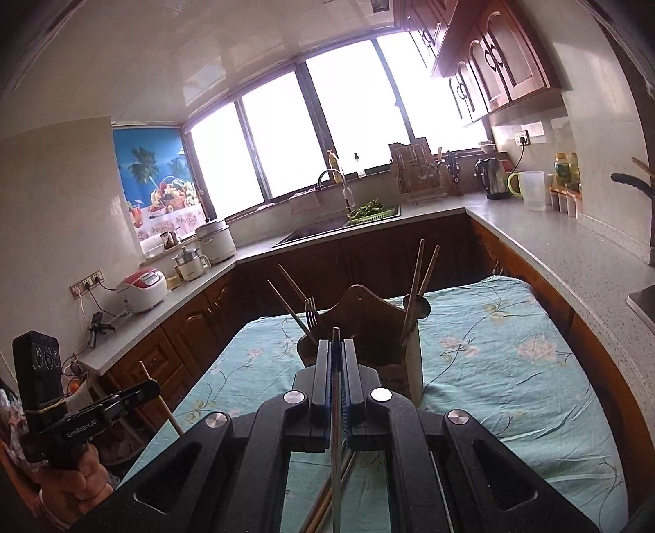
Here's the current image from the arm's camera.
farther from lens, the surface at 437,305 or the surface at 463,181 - the surface at 463,181
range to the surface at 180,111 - 1.5 m
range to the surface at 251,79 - 1.5 m
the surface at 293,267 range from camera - 1.5 m
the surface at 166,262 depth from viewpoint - 1.4 m
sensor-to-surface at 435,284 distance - 1.3 m
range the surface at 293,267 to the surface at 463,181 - 1.3 m
